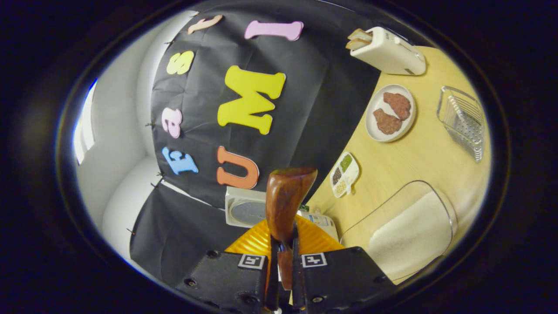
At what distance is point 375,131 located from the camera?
14.41 inches

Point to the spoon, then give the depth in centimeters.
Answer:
(285, 200), 8.4 centimeters

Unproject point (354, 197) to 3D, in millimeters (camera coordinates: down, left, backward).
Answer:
(142, -244, -401)

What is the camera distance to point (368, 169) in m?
0.386

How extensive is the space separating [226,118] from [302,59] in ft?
1.738

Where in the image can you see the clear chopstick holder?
[464,122]

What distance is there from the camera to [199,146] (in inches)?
31.62

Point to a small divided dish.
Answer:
(344, 174)

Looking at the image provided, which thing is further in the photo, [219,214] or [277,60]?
[219,214]

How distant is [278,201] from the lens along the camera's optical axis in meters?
0.084

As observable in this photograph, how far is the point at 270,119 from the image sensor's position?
67.2 centimetres

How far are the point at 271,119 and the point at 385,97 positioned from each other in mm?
528

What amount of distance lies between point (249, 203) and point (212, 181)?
661 millimetres

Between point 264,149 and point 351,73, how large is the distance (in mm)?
650

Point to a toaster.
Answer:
(388, 50)

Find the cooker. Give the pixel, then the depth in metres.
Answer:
(244,211), 0.464 metres

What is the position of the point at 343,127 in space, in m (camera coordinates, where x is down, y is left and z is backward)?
(-0.184, -0.318, -0.639)

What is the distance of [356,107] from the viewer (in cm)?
56.7

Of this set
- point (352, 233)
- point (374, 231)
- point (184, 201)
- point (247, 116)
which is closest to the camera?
point (374, 231)

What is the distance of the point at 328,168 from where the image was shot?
76.6 cm

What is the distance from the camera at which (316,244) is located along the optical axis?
0.272 feet

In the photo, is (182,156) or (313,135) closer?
(313,135)
